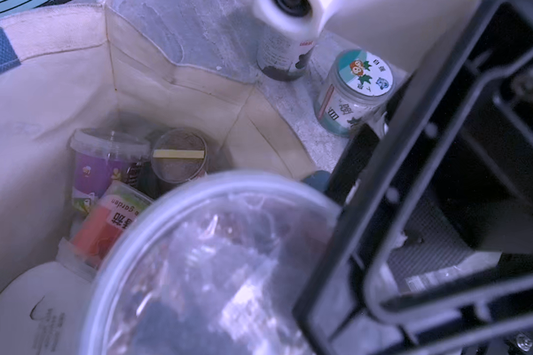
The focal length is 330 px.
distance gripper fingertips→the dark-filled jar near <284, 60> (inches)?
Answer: About 17.2 inches
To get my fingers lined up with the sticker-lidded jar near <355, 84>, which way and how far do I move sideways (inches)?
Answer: Right 5.0 inches
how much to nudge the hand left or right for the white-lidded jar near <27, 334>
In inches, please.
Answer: Left 6.5 inches
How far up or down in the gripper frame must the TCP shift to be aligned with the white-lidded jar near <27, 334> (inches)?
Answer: Down 5.1 inches
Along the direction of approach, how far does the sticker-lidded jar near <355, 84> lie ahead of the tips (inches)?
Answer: About 13.7 inches
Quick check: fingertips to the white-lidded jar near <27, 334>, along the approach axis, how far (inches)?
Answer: About 3.5 inches
